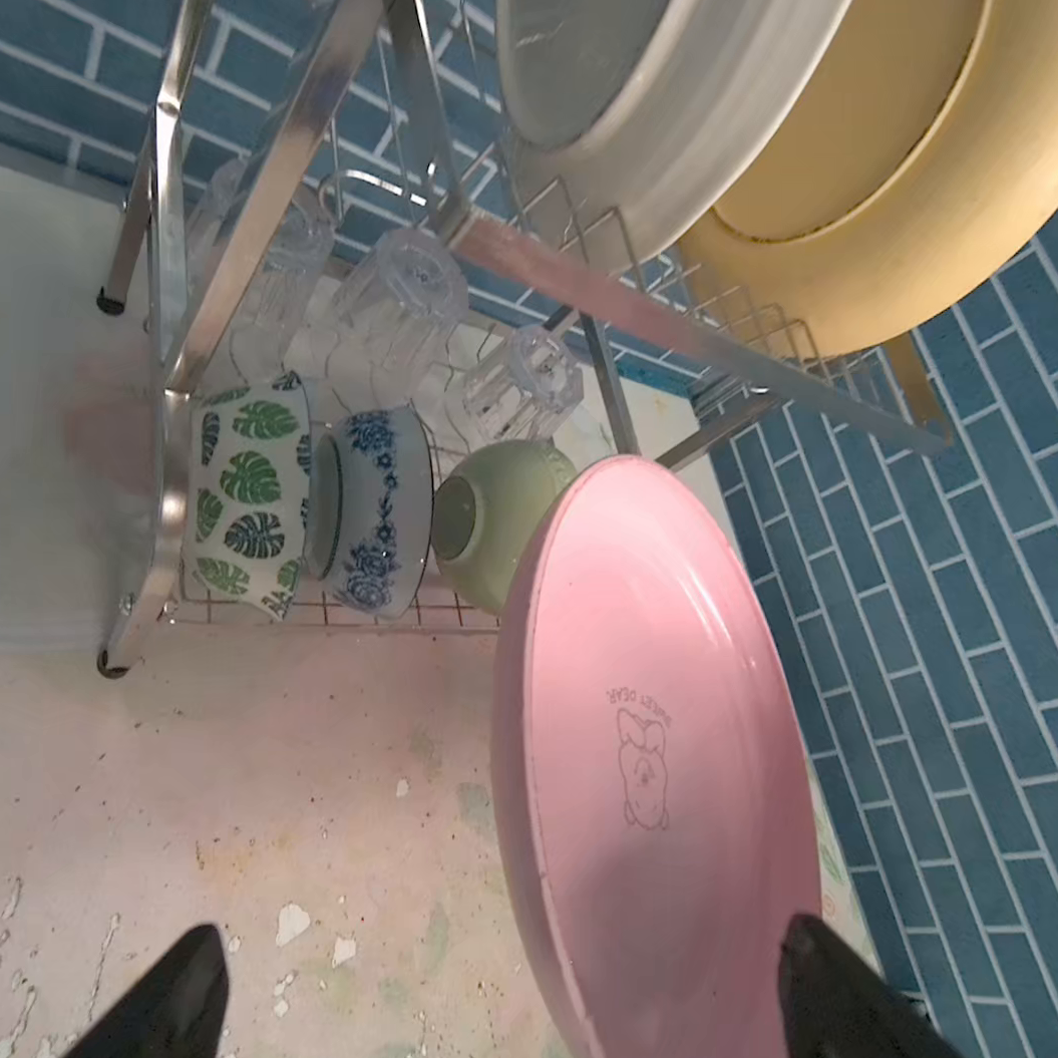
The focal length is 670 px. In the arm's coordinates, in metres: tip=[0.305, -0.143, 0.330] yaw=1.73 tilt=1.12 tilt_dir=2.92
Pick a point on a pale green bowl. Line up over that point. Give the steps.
Pale green bowl: pixel (490, 515)
Where the gripper would land: (57, 974)
Error right in the picture ≈ 0.150 m
Error up in the picture ≈ 0.230 m
Picture right, in the arm's axes = (cos(yaw), sin(yaw)) = (cos(1.73), sin(1.73)) = (-0.159, 0.987)
Picture up, in the arm's axes = (-sin(yaw), cos(yaw)) = (-0.987, -0.159)
Move = error right * picture right + error up * picture up = 0.150 * (-0.159, 0.987) + 0.230 * (-0.987, -0.159) = (-0.251, 0.111) m
Target = tip + move = (0.305, -0.143) + (-0.251, 0.111) = (0.054, -0.032) m
Length of the move = sqrt((-0.251)^2 + 0.111^2) = 0.274 m
Lined up before moving (within 0.02 m)? 0.274 >= 0.02, so no
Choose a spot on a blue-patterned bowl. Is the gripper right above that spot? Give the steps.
Blue-patterned bowl: pixel (380, 515)
Where the gripper would land: (57, 974)
Error right in the picture ≈ 0.070 m
Error up in the picture ≈ 0.191 m
Picture right, in the arm's axes = (cos(yaw), sin(yaw)) = (cos(1.73), sin(1.73)) = (-0.159, 0.987)
Picture up, in the arm's axes = (-sin(yaw), cos(yaw)) = (-0.987, -0.159)
Move = error right * picture right + error up * picture up = 0.070 * (-0.159, 0.987) + 0.191 * (-0.987, -0.159) = (-0.200, 0.039) m
Target = tip + move = (0.305, -0.143) + (-0.200, 0.039) = (0.105, -0.104) m
Length of the move = sqrt((-0.200)^2 + 0.039^2) = 0.204 m
Lined up (within 0.02 m)? 0.204 >= 0.02, so no
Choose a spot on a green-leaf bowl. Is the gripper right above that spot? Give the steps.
Green-leaf bowl: pixel (250, 495)
Where the gripper would land: (57, 974)
Error right in the picture ≈ 0.004 m
Error up in the picture ≈ 0.175 m
Picture right, in the arm's axes = (cos(yaw), sin(yaw)) = (cos(1.73), sin(1.73)) = (-0.159, 0.987)
Picture up, in the arm's axes = (-sin(yaw), cos(yaw)) = (-0.987, -0.159)
Move = error right * picture right + error up * picture up = 0.004 * (-0.159, 0.987) + 0.175 * (-0.987, -0.159) = (-0.173, -0.024) m
Target = tip + move = (0.305, -0.143) + (-0.173, -0.024) = (0.132, -0.167) m
Length of the move = sqrt((-0.173)^2 + (-0.024)^2) = 0.175 m
Lined up (within 0.02 m)? 0.175 >= 0.02, so no
